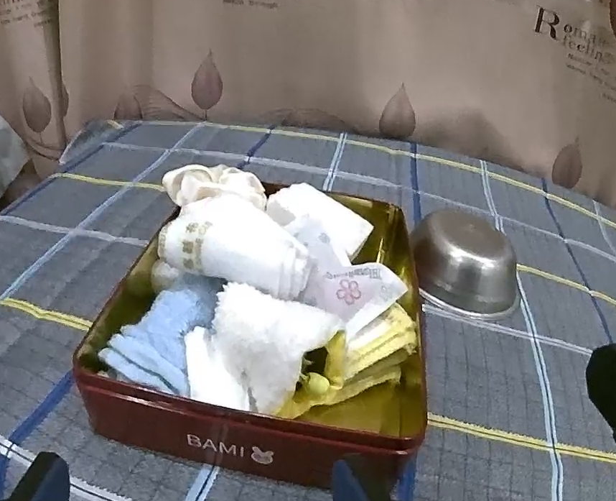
Point <191, 180> is how far from the camera in mm? No need to be exact. Reply in plain English. Answer: Along the camera's viewing axis, point <191, 180> is 303 millimetres out.
Is point <159, 336> further back in the scene than point <22, 244>? Answer: no
Work out how far point <271, 242> is from the camera's viewpoint. [mm] No need to be exact. Reply in plain English. Answer: The camera is separated from point <271, 242> by 235 millimetres.
